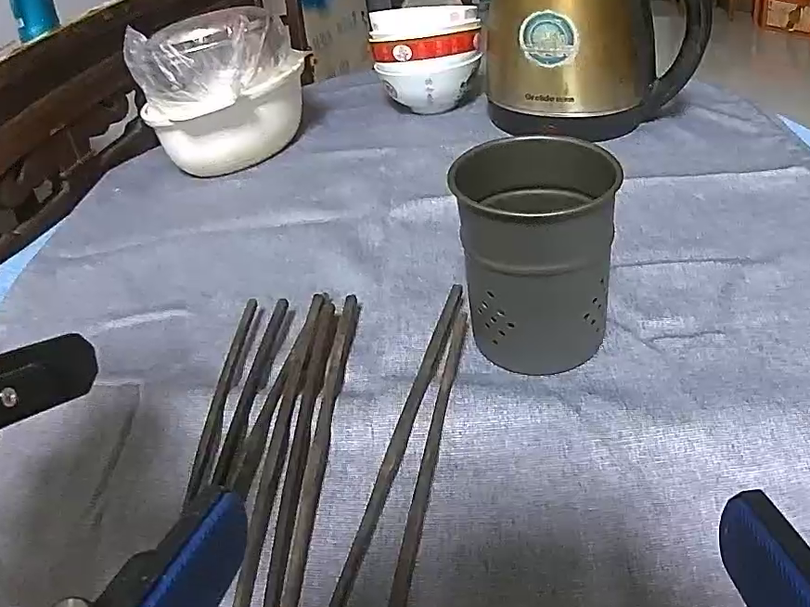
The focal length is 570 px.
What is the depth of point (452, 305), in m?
0.339
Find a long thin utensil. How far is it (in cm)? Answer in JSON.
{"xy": [410, 417], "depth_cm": 28.1}
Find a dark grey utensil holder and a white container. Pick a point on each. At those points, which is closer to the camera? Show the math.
Dark grey utensil holder: pixel (518, 303), depth ≈ 26.9 cm
White container: pixel (255, 128), depth ≈ 50.6 cm
Comparison: 26.9 < 50.6
Answer: dark grey utensil holder
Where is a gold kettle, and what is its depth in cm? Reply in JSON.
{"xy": [570, 35], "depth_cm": 43.9}
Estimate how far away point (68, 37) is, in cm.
48.7
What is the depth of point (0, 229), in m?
0.462
